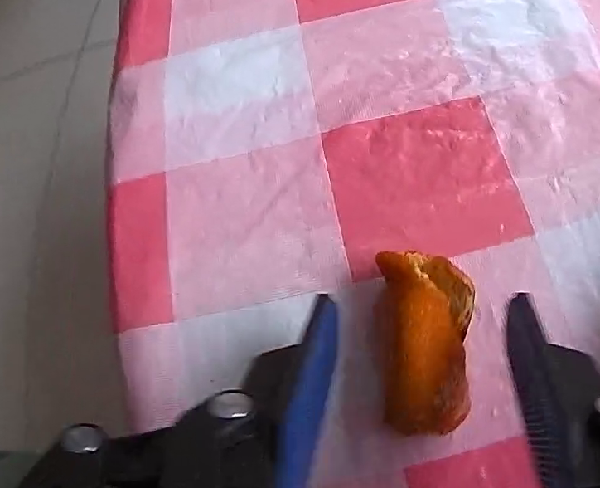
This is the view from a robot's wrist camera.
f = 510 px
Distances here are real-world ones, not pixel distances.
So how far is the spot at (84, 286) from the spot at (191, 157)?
588 millimeters or so.
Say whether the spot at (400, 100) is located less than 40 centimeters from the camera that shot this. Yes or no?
yes
